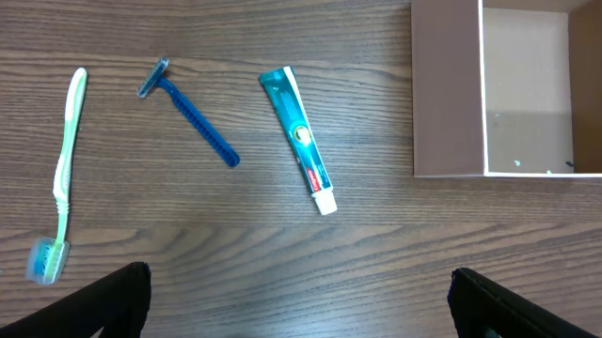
Q1. Sorting the image centre and the box at [506, 53] by x descending, which comes first, the object or the centre?
A1. The object.

Q2. If you covered the left half of this photo with your hand, would most of the box at [506, 53] still be visible?
A2. Yes.

